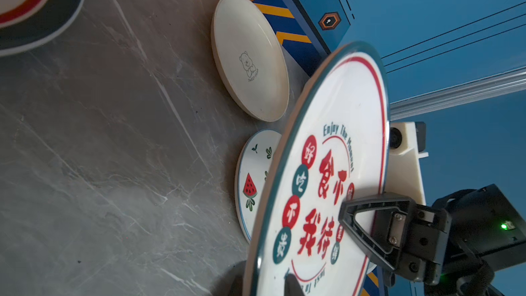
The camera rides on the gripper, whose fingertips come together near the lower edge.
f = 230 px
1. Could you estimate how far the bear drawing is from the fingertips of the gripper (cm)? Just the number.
37.0
